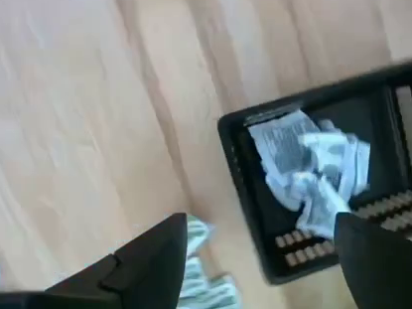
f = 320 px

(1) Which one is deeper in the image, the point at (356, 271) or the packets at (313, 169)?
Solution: The packets at (313, 169).
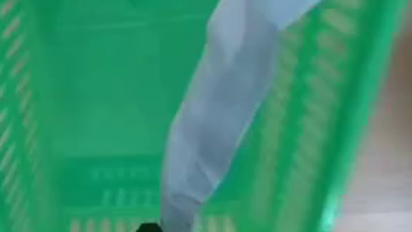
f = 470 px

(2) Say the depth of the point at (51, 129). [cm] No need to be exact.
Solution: ~18 centimeters.
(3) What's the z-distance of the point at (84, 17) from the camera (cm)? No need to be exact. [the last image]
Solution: ~16 centimeters.
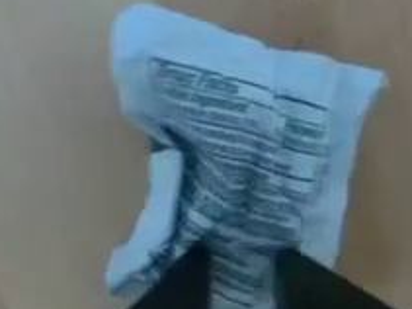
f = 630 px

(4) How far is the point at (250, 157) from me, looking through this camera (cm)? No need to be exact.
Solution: ~10 centimeters.
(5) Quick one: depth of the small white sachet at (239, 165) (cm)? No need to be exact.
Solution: ~10 centimeters.
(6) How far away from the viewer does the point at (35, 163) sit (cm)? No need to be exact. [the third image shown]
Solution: ~10 centimeters.
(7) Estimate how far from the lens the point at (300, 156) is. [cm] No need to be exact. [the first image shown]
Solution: ~23 centimeters.
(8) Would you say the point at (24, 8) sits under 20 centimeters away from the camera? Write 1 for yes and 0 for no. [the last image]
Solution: 1
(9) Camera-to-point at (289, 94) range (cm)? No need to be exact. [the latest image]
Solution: ~9 centimeters.
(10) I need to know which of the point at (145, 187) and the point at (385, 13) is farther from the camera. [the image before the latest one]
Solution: The point at (145, 187).
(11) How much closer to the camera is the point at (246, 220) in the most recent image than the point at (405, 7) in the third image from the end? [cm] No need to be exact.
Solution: 14 centimeters.
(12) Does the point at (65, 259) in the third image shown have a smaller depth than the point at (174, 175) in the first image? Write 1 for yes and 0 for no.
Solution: 1
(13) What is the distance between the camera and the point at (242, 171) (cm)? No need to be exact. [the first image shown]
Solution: ~23 centimeters.
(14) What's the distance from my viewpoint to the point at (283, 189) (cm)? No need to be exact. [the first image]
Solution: ~23 centimeters.
